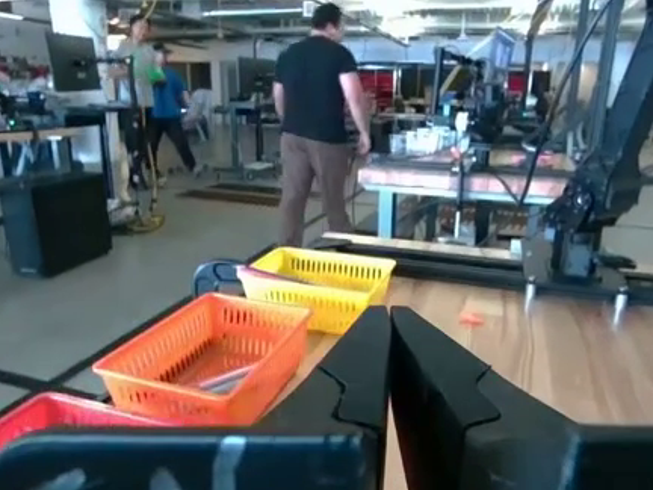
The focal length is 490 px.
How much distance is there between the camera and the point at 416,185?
1.680 m

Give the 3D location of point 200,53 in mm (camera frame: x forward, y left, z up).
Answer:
(5239, 1328, 2024)

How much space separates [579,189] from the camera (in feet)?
1.931

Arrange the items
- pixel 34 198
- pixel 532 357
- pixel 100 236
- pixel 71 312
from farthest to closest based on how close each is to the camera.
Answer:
pixel 100 236 > pixel 34 198 > pixel 71 312 > pixel 532 357

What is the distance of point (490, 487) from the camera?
51mm

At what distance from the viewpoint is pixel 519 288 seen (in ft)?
2.099

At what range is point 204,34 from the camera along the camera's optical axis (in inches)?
204.46

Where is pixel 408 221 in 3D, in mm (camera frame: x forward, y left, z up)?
(1950, -332, 94)

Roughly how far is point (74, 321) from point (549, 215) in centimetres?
250.6

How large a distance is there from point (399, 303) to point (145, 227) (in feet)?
12.824

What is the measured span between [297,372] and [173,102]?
4.904m

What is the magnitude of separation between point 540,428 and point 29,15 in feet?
18.525

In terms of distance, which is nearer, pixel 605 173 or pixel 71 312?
pixel 605 173

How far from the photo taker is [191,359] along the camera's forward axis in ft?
1.493

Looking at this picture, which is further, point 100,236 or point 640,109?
point 100,236

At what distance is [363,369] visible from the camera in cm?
7.3

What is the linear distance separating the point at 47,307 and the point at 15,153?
155.1 centimetres

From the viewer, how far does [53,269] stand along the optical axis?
313.2 cm

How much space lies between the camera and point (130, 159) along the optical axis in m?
4.431

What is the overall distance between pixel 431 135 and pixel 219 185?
13.182 ft

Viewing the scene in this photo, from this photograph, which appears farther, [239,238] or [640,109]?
[239,238]

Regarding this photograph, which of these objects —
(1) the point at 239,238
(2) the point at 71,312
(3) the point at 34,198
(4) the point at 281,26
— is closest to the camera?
(2) the point at 71,312

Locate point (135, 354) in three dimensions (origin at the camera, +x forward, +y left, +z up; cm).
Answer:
(38.9, 14.9, -8.6)
